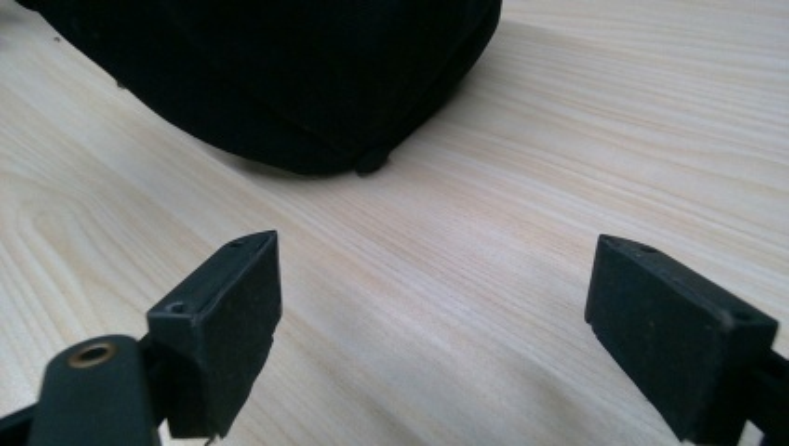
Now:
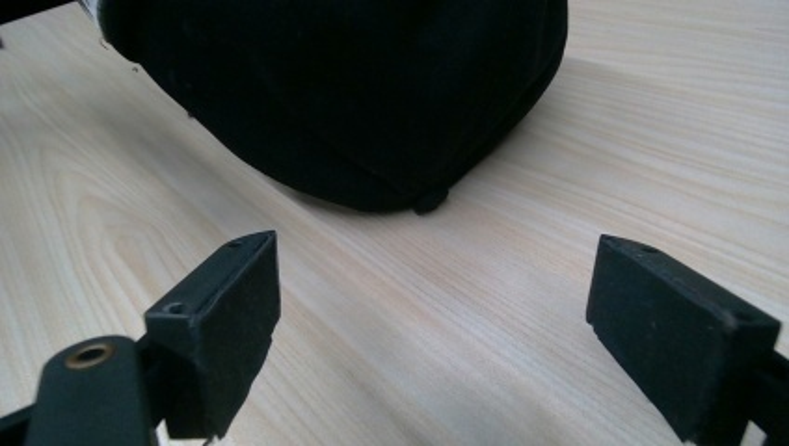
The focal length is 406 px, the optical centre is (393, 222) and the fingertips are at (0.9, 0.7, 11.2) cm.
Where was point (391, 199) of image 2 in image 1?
[329, 159]
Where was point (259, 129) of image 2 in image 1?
[182, 85]
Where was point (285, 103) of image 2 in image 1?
[206, 55]
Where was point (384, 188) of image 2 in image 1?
[320, 147]
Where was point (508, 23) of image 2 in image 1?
out of view
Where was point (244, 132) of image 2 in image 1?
[166, 90]
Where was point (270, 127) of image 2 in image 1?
[194, 83]
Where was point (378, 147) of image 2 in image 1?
[311, 103]
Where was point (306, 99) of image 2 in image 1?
[227, 49]
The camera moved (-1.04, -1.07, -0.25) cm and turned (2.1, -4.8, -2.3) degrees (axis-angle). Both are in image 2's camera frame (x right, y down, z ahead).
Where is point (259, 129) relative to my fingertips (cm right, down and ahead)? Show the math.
In image 1: (182, 85)
Lens distortion: small
Without the rotation = (182, 85) rotated by (-2.1, 4.8, 2.3) degrees = (231, 99)
Parallax in y = 99 - 129 = -30 px
Pixels from centre = 99 - 222 = -123 px
Depth = (focal length * move down - pixels from centre * move ahead) / parallax = (406 * (-1.07) - (-123) * (-0.25)) / (-30) = (-434.42 - 30.75) / (-30) = -465.17 / (-30) = 15.5 cm
Right of the camera = (x - centre x) * depth / focal length = (259 - 393) * 15.5 / 406 = -5.1 cm
Down from the camera = (y - centre y) * depth / focal length = (129 - 222) * 15.5 / 406 = -3.6 cm
From the fingertips = (right, down, depth) - fingertips = (-5.1, -3.6, 15.5) - (0.9, 0.7, 11.2) = (-6.0, -4.3, 4.3) cm
Between the fingers? no
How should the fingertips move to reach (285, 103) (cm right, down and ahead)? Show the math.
In image 1: (206, 55)
Lens distortion: small
Without the rotation = (206, 55) rotated by (-2.1, 4.8, 2.3) degrees = (254, 71)
Parallax in y = 71 - 103 = -32 px
Pixels from centre = 71 - 222 = -151 px
Depth = (focal length * move down - pixels from centre * move ahead) / parallax = (406 * (-1.07) - (-151) * (-0.25)) / (-32) = (-434.42 - 37.75) / (-32) = -472.17 / (-32) = 14.8 cm
Right of the camera = (x - centre x) * depth / focal length = (285 - 393) * 14.8 / 406 = -3.9 cm
Down from the camera = (y - centre y) * depth / focal length = (103 - 222) * 14.8 / 406 = -4.3 cm
From the fingertips = (right, down, depth) - fingertips = (-3.9, -4.3, 14.8) - (0.9, 0.7, 11.2) = (-4.8, -5.0, 3.6) cm
Between the fingers? no
